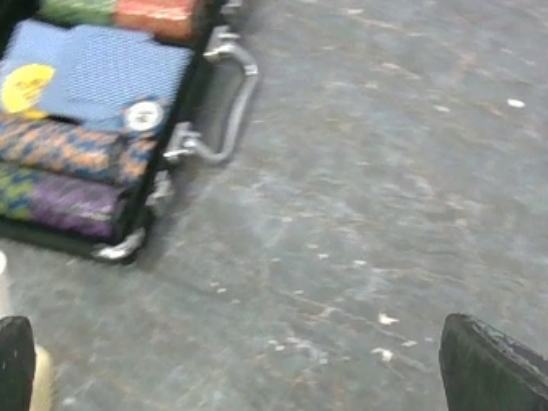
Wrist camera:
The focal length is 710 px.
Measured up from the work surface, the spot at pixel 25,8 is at 2.9cm.
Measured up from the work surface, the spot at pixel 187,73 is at 3.4cm.
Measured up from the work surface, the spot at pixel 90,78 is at 2.8cm.
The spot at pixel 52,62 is 2.9cm above the work surface.
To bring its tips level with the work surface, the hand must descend 32.8cm.
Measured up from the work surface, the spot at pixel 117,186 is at 3.9cm.
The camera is 46.8cm above the work surface.
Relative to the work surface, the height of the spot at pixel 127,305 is 0.0cm.
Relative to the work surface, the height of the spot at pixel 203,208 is 0.0cm.
